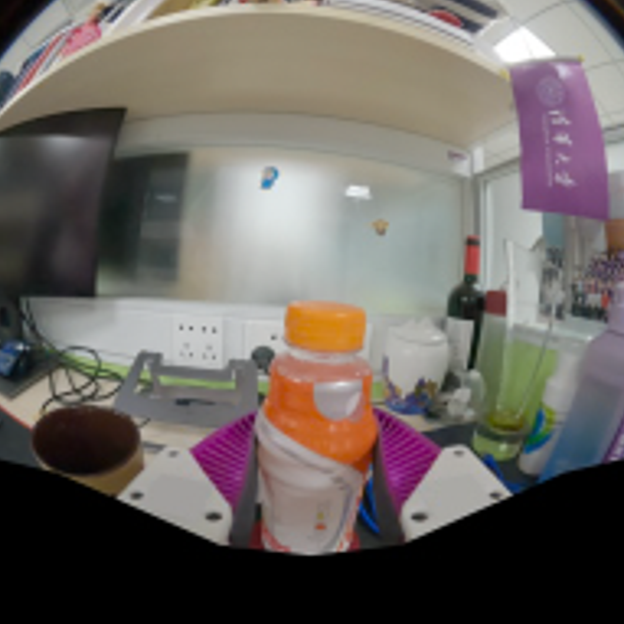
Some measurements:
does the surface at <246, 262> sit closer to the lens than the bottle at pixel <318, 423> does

No.

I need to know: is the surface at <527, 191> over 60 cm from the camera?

No.

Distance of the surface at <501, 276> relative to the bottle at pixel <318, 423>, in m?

Approximately 0.470 m.

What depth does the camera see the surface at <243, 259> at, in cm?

Approximately 44.2 cm.

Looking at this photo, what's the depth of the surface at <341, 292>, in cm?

Approximately 47.3 cm.

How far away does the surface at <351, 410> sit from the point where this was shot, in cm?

Approximately 10.2 cm.

